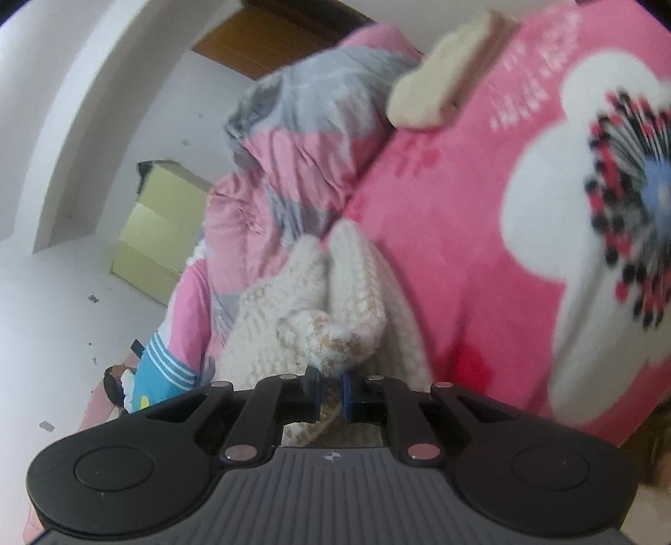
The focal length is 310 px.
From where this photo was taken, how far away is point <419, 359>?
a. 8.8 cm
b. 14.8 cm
b
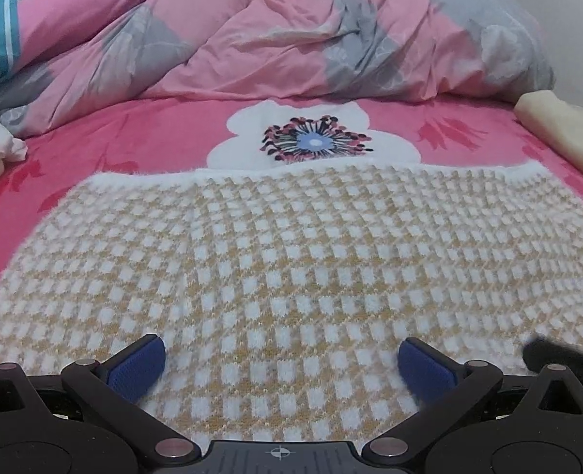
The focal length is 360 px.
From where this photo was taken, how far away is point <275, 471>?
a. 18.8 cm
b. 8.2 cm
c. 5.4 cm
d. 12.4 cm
c
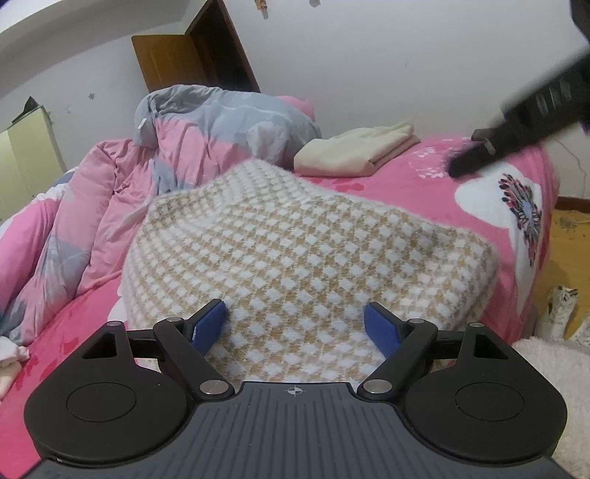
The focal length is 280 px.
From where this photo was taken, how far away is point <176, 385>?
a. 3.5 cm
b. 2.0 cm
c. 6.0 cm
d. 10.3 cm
c
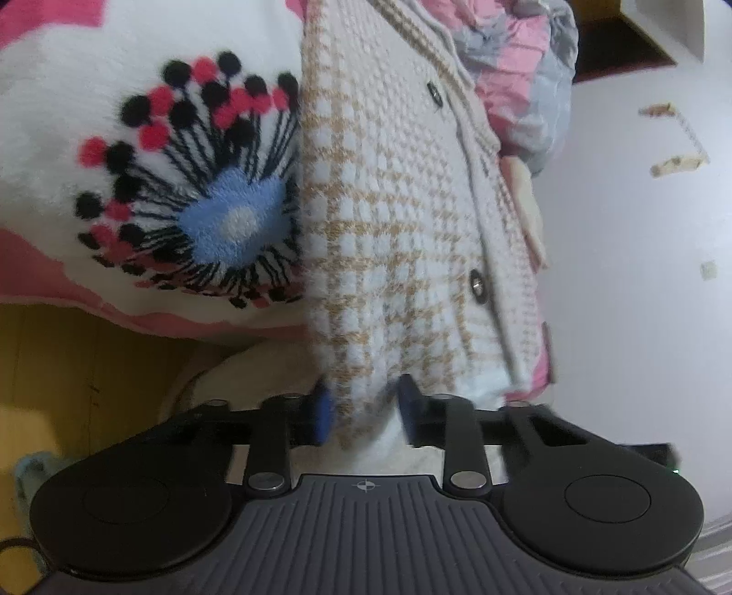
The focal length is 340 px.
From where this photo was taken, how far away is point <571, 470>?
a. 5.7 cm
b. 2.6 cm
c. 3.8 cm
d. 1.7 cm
a
